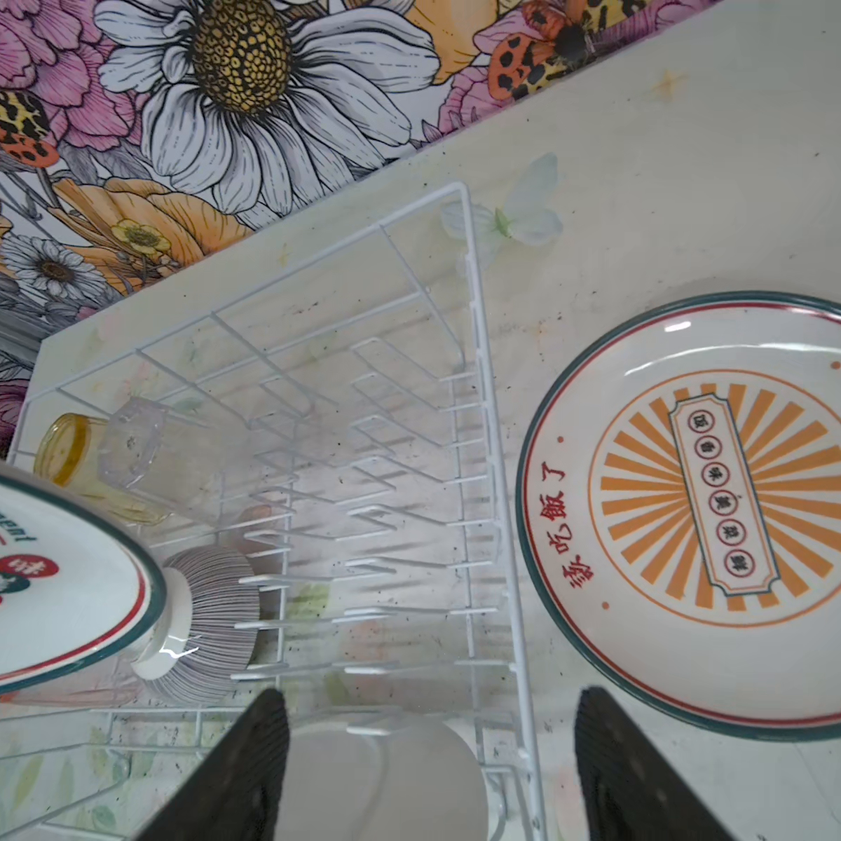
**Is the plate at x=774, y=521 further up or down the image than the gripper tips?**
The plate at x=774, y=521 is further up in the image.

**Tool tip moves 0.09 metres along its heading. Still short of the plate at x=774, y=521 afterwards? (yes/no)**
yes

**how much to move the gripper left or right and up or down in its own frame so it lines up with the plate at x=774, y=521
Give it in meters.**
Aligning the claw with the plate at x=774, y=521 in the gripper's frame takes 0.165 metres to the right and 0.042 metres down.

